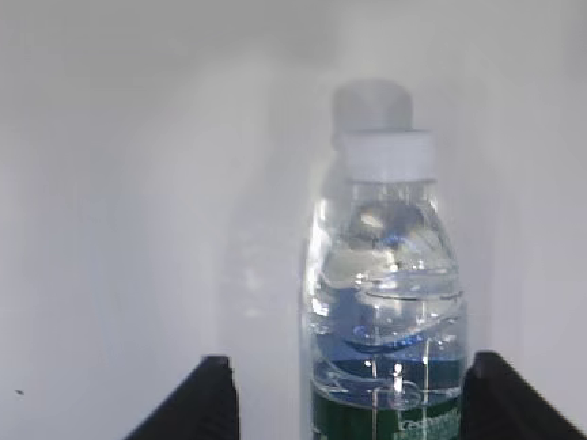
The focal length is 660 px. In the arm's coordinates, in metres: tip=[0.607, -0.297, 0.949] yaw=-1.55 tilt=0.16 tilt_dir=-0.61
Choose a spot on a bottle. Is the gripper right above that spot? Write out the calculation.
Bottle: at (387, 383)
Spot straight below the gripper: (302, 183)
Gap right in the picture ≈ 0.026 m
Gap up in the picture ≈ -0.059 m
Picture right, in the arm's axes = (cos(yaw), sin(yaw)) = (cos(-1.55), sin(-1.55)) = (0.021, -1.000)
Picture up, in the arm's axes = (-sin(yaw), cos(yaw)) = (1.000, 0.021)
Move = gap right × picture right + gap up × picture up = 0.026 × (0.021, -1.000) + (-0.059) × (1.000, 0.021) = (-0.058, -0.027) m
Target = tip + move = (0.607, -0.297) + (-0.058, -0.027) = (0.549, -0.324) m
Length of the move = √((-0.058)² + (-0.027)²) = 0.064 m
Lined up (within 0.02 m)? 0.064 ≥ 0.02, so no
